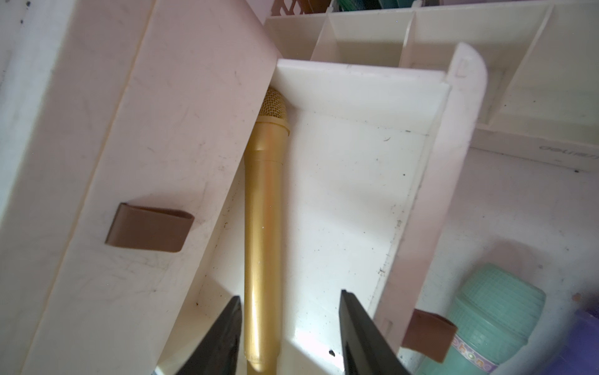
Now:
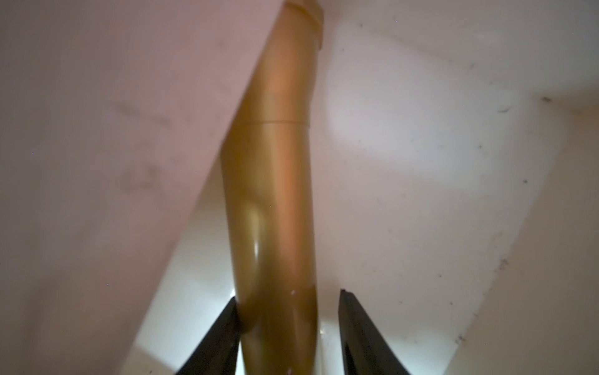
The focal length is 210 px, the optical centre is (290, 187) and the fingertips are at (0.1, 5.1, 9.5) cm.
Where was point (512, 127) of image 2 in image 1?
[392, 147]
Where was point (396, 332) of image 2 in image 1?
[343, 269]
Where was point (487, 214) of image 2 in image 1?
[385, 195]
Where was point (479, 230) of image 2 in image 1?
[382, 204]
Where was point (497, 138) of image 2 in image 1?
[385, 154]
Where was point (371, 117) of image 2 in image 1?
[321, 152]
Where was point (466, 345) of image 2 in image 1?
[383, 274]
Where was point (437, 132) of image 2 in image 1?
[354, 155]
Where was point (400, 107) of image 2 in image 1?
[335, 146]
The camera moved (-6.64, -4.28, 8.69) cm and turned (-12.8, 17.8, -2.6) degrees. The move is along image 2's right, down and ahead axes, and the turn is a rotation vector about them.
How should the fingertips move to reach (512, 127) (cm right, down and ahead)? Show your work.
Match in image 1: (392, 147)
Lens distortion: small
Corrected for the turn = (392, 147) rotated by (12.8, -17.8, 2.6) degrees = (326, 105)
Shift in x = 326 - 512 = -186 px
Pixels from centre = 326 - 290 = 36 px
Depth = (focal length * move right - pixels from centre * move ahead) / shift = (210 * (-6.64) - 36 * 8.69) / (-186) = (-1394.4 - 312.84) / (-186) = -1707.24 / (-186) = 9.2 cm
Right of the camera ~ 9.8 cm
Down from the camera ~ -2.4 cm
Offset = (right, down, depth) - fingertips = (9.8, -2.4, 9.2) - (0.1, 5.1, 9.5) = (9.7, -7.5, -0.3) cm
Between the fingers? no
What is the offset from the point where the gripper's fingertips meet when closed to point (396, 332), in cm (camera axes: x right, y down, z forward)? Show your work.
Match in image 1: (343, 269)
Lens distortion: small
Corrected for the turn = (343, 269) rotated by (12.8, -17.8, 2.6) degrees = (273, 218)
Shift in x = 273 - 396 = -123 px
Pixels from centre = 273 - 290 = -17 px
Depth = (focal length * move right - pixels from centre * move ahead) / shift = (210 * (-6.64) - (-17) * 8.69) / (-123) = (-1394.4 - (-147.73)) / (-123) = -1246.67 / (-123) = 10.1 cm
Right of the camera ~ 5.1 cm
Down from the camera ~ 6.5 cm
Offset = (right, down, depth) - fingertips = (5.1, 6.5, 10.1) - (0.1, 5.1, 9.5) = (5.0, 1.4, 0.6) cm
Between the fingers? no
